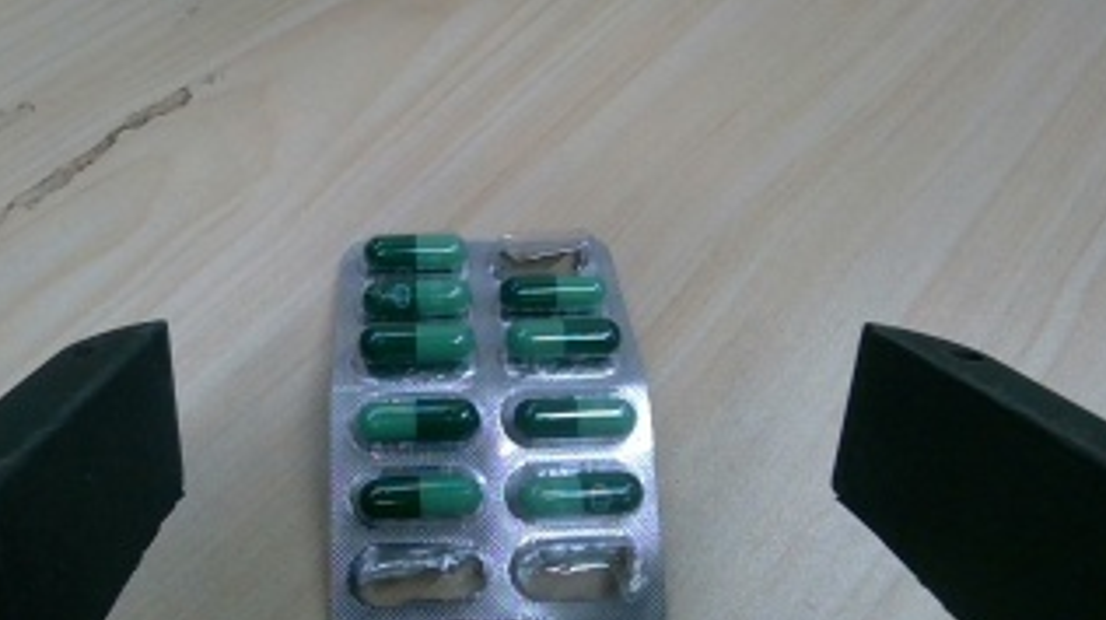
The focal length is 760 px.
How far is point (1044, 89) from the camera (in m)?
0.195
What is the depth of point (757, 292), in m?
0.166
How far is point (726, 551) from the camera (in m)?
0.140
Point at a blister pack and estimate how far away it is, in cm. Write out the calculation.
Location: (495, 555)
Edge pixels: (330, 443), (652, 443)
Apparent size = 652 − 330 = 322 px
Real size ≈ 5.9 cm
Distance from the camera = focal length × real size ÷ apparent size = 760 × 5.9 ÷ 322 = 13.9 cm
